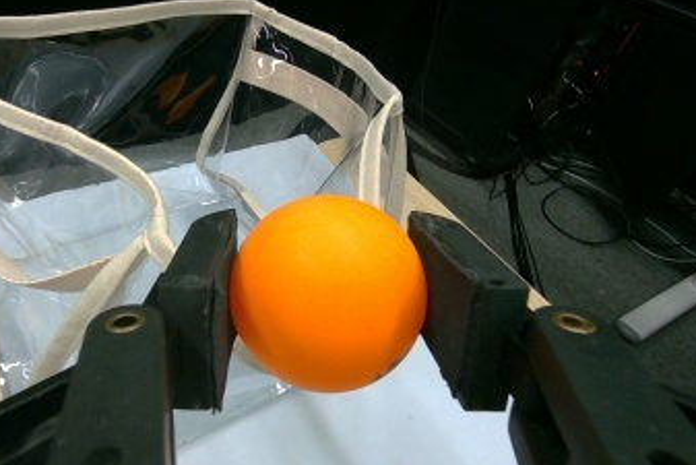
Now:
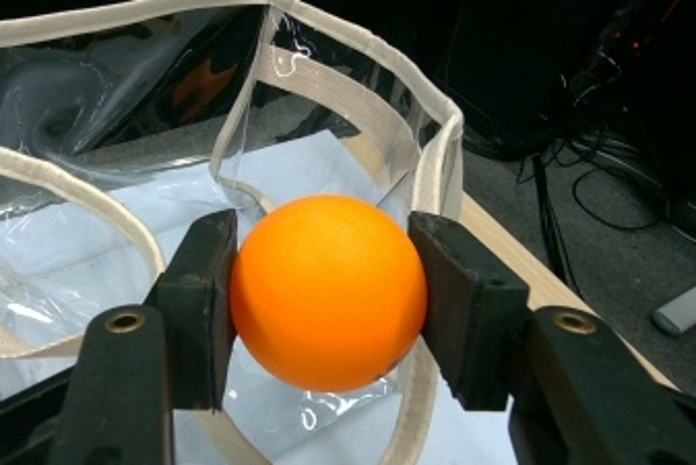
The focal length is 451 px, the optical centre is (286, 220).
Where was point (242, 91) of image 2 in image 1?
[226, 91]
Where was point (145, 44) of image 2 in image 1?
[141, 46]
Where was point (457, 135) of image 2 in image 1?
[398, 112]
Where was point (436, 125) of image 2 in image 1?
[381, 105]
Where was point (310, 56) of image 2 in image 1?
[287, 60]
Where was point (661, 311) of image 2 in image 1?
[624, 320]
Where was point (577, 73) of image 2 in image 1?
[543, 97]
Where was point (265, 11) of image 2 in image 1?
[247, 20]
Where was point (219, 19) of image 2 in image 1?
[205, 27]
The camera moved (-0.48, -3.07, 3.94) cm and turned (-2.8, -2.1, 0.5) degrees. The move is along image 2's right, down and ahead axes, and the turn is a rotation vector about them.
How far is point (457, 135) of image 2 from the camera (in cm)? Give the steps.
In image 1: (398, 112)
Lens distortion: small
Corrected for the turn = (398, 112) rotated by (2.8, 2.1, -0.5) degrees = (416, 86)
Shift in y = 86 - 135 = -49 px
Pixels from centre = 86 - 220 = -134 px
Depth = (focal length * move down - pixels from centre * move ahead) / shift = (451 * (-3.07) - (-134) * 3.94) / (-49) = (-1384.57 - (-527.96)) / (-49) = -856.61 / (-49) = 17.5 cm
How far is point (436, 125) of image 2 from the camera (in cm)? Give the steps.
In image 1: (381, 105)
Lens distortion: small
Corrected for the turn = (381, 105) rotated by (2.8, 2.1, -0.5) degrees = (399, 79)
Shift in y = 79 - 125 = -46 px
Pixels from centre = 79 - 220 = -141 px
Depth = (focal length * move down - pixels from centre * move ahead) / shift = (451 * (-3.07) - (-141) * 3.94) / (-46) = (-1384.57 - (-555.54)) / (-46) = -829.03 / (-46) = 18.0 cm
